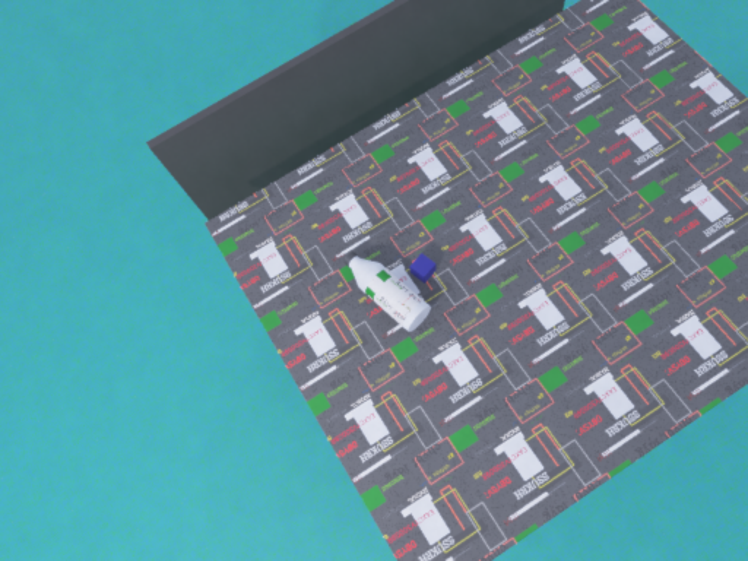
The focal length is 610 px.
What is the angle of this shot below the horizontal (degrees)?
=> roughly 68°
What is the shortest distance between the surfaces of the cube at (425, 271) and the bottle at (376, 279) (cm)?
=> roughly 3.4 cm
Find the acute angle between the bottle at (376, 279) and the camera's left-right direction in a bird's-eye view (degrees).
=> roughly 44°
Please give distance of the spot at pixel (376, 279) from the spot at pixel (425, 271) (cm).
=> roughly 10.2 cm
